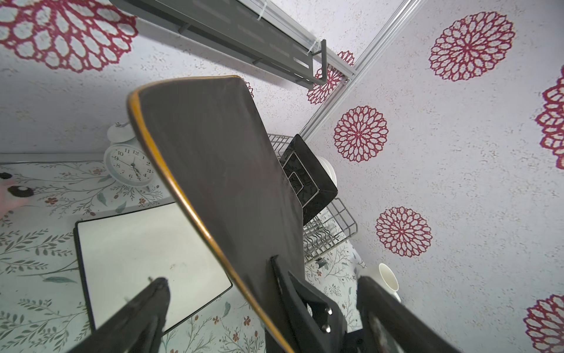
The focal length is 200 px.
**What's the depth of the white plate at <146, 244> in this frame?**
40.1 cm

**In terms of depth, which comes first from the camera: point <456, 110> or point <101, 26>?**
Point <101, 26>

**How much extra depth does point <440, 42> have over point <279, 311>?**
47.7 cm

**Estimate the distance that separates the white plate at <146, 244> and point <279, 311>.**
36.4 cm

